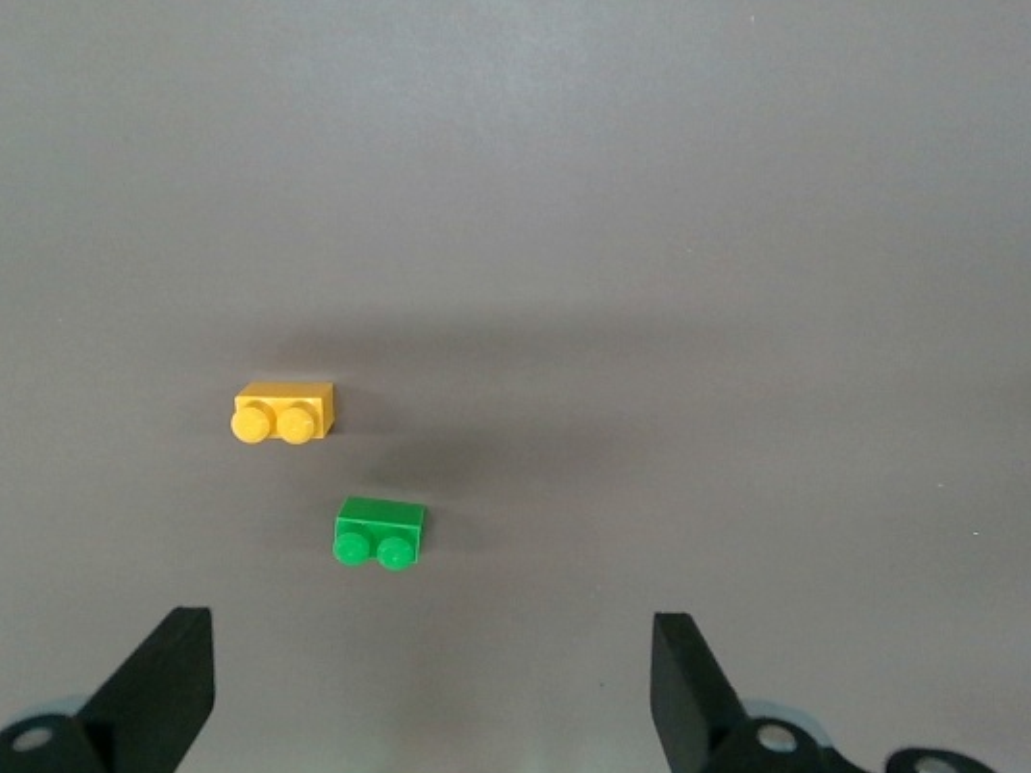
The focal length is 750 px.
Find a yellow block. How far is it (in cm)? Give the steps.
Pixel: (291, 412)
Opposite edges: (233, 413), (333, 413)
Apparent span = 333 − 233 = 100 px
Real span ≈ 6.9 cm
Depth = focal length × real span / apparent span = 750 × 6.9 / 100 = 51.8 cm
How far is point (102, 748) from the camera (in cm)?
11.3
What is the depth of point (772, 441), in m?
0.574
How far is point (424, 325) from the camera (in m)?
0.551
